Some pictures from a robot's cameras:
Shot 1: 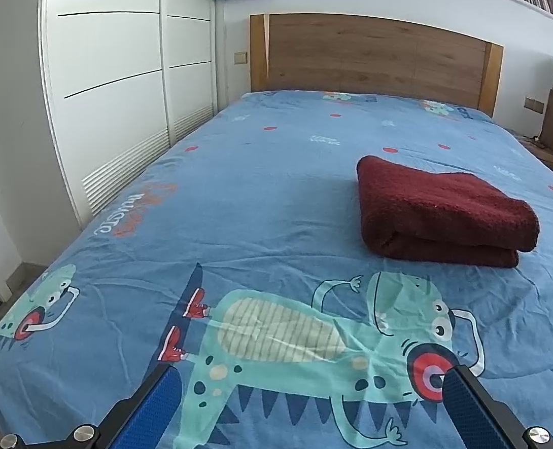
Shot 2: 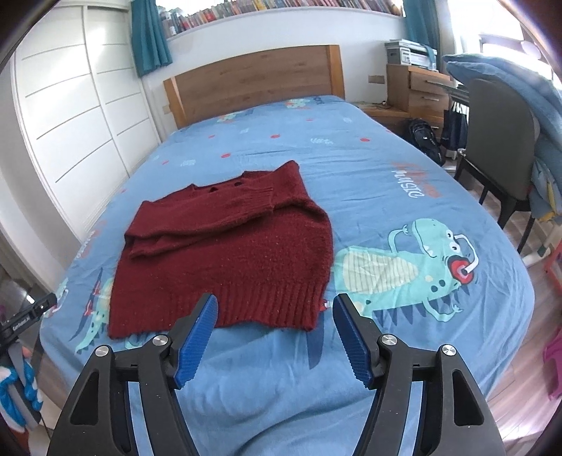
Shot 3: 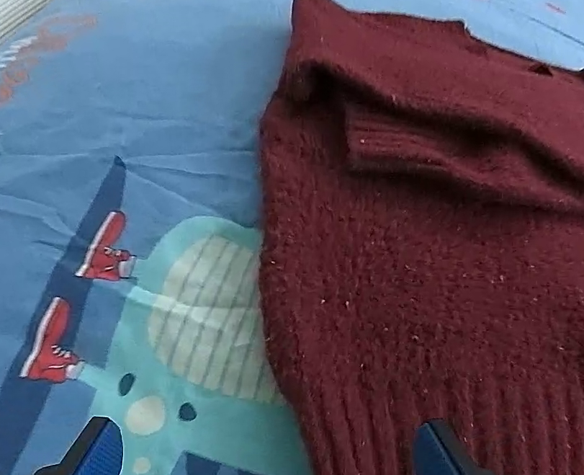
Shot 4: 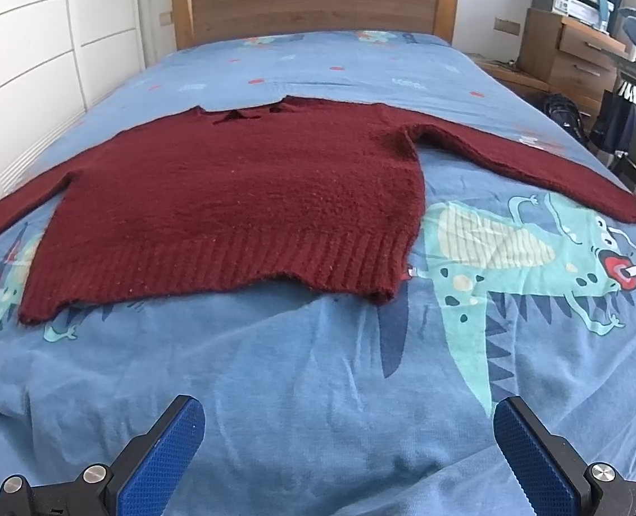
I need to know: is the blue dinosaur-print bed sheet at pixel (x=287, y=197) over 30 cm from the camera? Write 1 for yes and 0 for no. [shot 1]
1
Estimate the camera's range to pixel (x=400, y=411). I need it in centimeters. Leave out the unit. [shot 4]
20.6
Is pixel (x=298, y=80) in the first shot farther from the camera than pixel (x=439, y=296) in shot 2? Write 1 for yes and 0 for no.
1
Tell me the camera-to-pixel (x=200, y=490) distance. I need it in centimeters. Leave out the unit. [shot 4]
17.1
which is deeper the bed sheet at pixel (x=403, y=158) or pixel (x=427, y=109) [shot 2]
pixel (x=427, y=109)
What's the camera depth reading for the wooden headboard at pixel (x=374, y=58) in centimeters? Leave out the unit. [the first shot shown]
160.7
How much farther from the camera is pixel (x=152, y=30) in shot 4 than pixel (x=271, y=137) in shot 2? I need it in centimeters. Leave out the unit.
75.9
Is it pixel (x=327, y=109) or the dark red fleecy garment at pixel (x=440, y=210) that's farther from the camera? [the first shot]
pixel (x=327, y=109)
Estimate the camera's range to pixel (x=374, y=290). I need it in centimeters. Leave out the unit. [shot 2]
30.8
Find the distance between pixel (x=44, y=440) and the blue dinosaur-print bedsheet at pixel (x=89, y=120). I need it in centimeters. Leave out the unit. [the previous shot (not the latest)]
24.9
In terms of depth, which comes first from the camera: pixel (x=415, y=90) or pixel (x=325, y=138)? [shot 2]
pixel (x=325, y=138)
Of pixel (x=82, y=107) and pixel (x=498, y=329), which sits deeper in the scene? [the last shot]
pixel (x=82, y=107)
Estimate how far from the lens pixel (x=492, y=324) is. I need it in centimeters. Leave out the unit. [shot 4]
25.3
